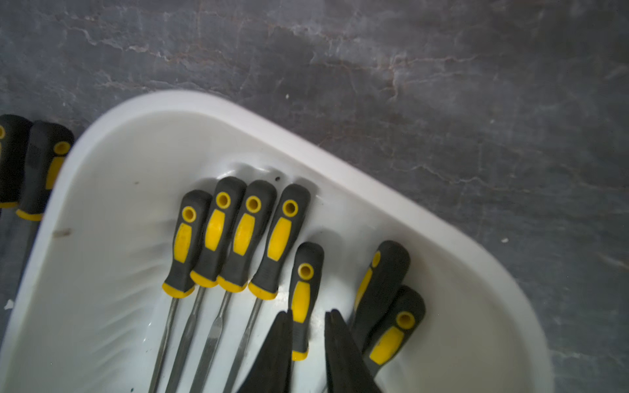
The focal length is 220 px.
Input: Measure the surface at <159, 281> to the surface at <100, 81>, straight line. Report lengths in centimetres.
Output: It comes to 12.7 centimetres.
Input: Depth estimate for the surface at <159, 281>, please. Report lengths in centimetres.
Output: That's 13.8 centimetres.
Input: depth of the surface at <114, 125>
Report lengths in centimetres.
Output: Approximately 7.2 centimetres.
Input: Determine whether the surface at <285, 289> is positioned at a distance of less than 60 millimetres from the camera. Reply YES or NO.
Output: NO
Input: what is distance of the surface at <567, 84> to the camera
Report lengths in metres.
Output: The surface at <567, 84> sits about 0.106 metres away.
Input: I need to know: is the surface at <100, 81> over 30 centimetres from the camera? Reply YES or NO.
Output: NO
